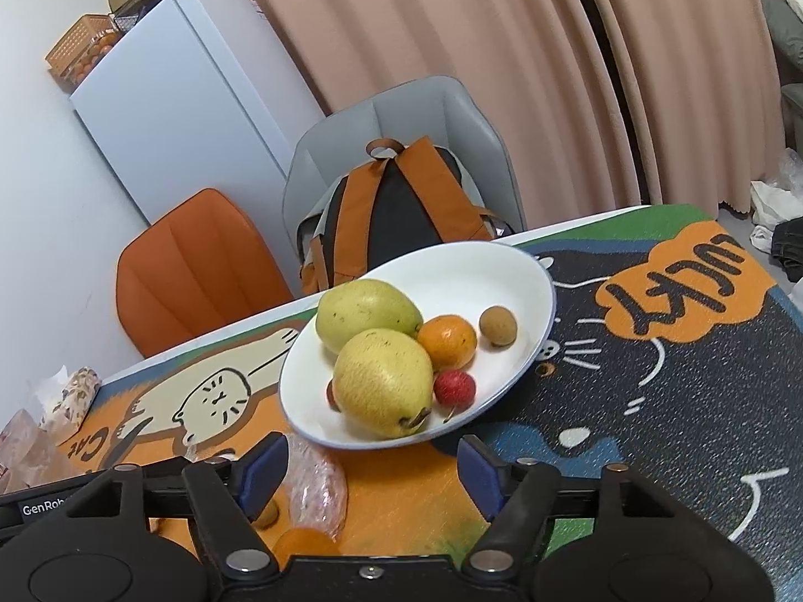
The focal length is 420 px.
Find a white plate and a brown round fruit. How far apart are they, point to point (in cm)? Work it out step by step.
White plate: pixel (468, 276), depth ≈ 32.6 cm
Brown round fruit: pixel (496, 322), depth ≈ 26.1 cm
Offset across the image ≈ 4.0 cm
Depth offset = 32.6 − 26.1 = 6.5 cm
Distance = √(offset across the image² + depth offset²) = √(4.0² + 6.5²) = 7.6 cm
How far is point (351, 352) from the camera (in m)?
0.24
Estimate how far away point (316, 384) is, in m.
0.31
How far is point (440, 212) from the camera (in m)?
0.60
